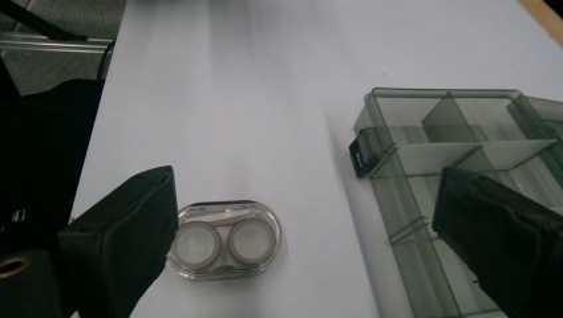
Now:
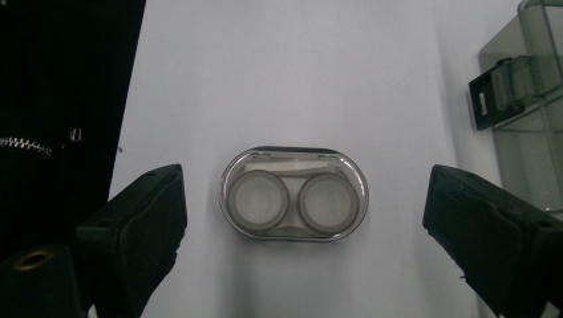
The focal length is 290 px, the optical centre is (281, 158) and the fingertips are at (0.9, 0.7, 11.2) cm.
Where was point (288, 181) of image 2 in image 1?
[219, 228]
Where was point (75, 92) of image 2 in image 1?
[19, 177]
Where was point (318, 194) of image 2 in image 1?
[243, 235]
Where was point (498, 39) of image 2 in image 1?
[360, 117]
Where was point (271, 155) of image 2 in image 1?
[205, 209]
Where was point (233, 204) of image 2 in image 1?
[175, 251]
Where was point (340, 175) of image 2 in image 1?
[259, 219]
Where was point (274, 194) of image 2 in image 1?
[208, 239]
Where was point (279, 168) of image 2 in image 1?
[212, 219]
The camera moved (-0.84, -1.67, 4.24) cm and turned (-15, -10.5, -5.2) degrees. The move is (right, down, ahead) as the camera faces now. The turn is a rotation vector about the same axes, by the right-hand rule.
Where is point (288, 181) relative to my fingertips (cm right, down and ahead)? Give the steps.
In image 1: (219, 228)
Lens distortion: small
Corrected for the turn = (219, 228) rotated by (15, 10.5, 5.2) degrees = (272, 147)
Disparity in y = 147 - 181 = -34 px
Pixels from centre = 147 - 158 = -11 px
Depth = (focal length * move down - pixels from centre * move ahead) / disparity = (290 * (-1.67) - (-11) * 4.24) / (-34) = (-484.3 - (-46.64)) / (-34) = -437.66 / (-34) = 12.9 cm
Right of the camera = (x - centre x) * depth / focal length = (288 - 281) * 12.9 / 290 = 0.3 cm
Down from the camera = (y - centre y) * depth / focal length = (181 - 158) * 12.9 / 290 = 1.0 cm
From the fingertips = (right, down, depth) - fingertips = (0.3, 1.0, 12.9) - (0.9, 0.7, 11.2) = (-0.6, 0.3, 1.7) cm
Between the fingers? maybe
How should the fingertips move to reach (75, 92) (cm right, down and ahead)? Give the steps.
In image 1: (19, 177)
Lens distortion: small
Corrected for the turn = (19, 177) rotated by (15, 10.5, 5.2) degrees = (100, 83)
Disparity in x = 100 - 75 = 25 px
Pixels from centre = 100 - 281 = -181 px
Depth = (focal length * move right - pixels from centre * move ahead) / disparity = (290 * (-0.84) - (-181) * 4.24) / 25 = (-243.6 - (-767.44)) / 25 = 523.84 / 25 = 21.0 cm
Right of the camera ~ -15.1 cm
Down from the camera ~ -4.9 cm
From the fingertips = (right, down, depth) - fingertips = (-15.1, -4.9, 21.0) - (0.9, 0.7, 11.2) = (-16.0, -5.6, 9.8) cm
Between the fingers? no
